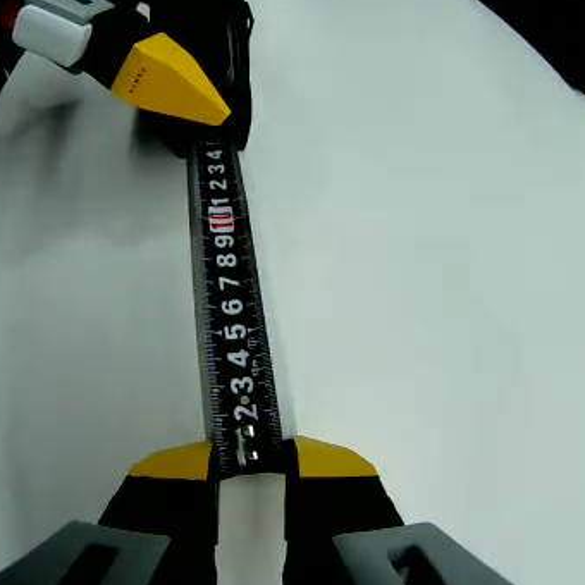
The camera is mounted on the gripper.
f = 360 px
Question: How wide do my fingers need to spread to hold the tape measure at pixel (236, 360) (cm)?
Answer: Best guess: 2.3 centimetres.

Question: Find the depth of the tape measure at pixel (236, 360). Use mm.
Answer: It's 116 millimetres away.

